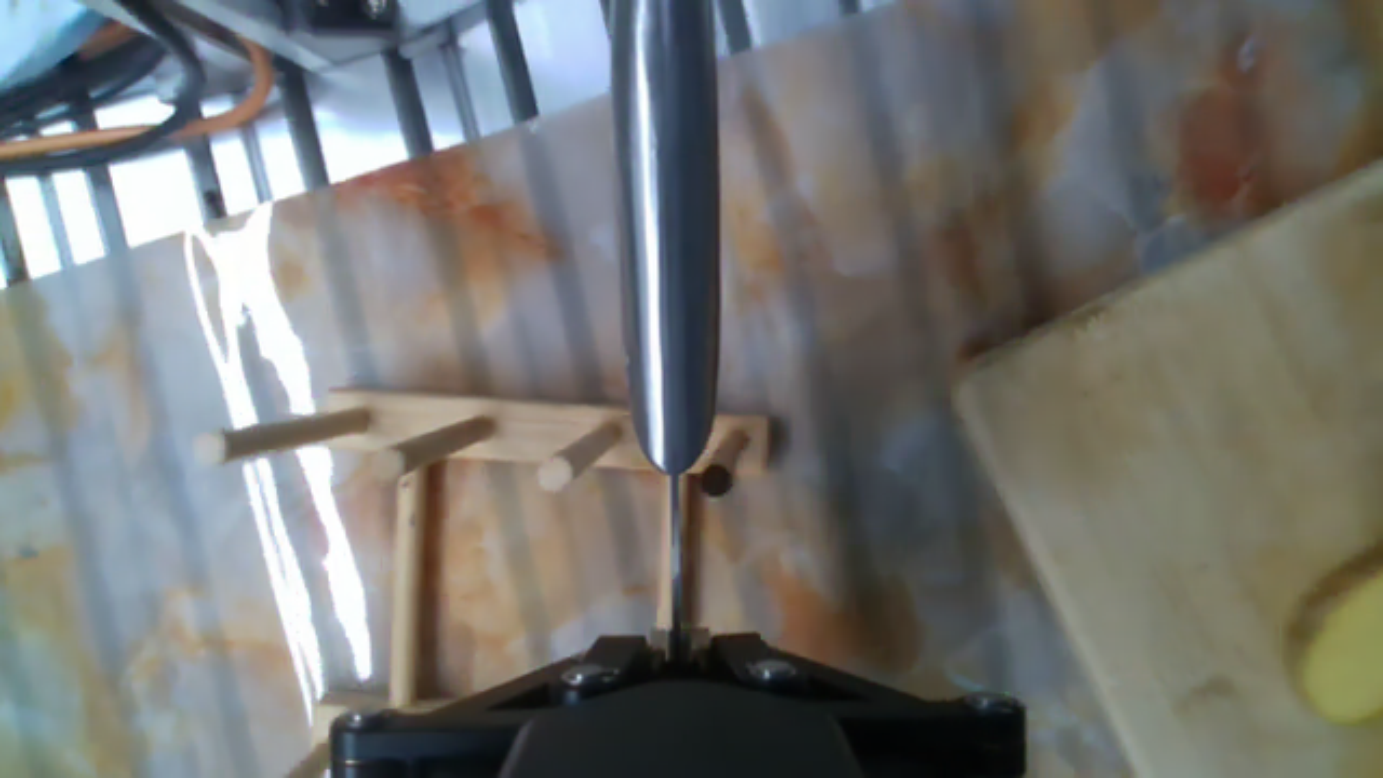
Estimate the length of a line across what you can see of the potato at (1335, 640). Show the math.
Actual size ≈ 4.7 cm
Edge pixels: (1335, 571), (1335, 720)
Apparent size = 720 - 571 = 149 px
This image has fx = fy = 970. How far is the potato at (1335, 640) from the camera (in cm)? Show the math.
Depth = focal length * actual size / apparent size = 970 * 4.7 / 149 = 30.6 cm
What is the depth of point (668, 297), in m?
0.151
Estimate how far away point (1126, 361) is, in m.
0.318
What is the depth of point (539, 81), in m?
0.346
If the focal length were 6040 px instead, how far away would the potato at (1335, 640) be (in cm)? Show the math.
Depth = focal length * actual size / apparent size = 6040 * 4.7 / 149 = 190.5 cm
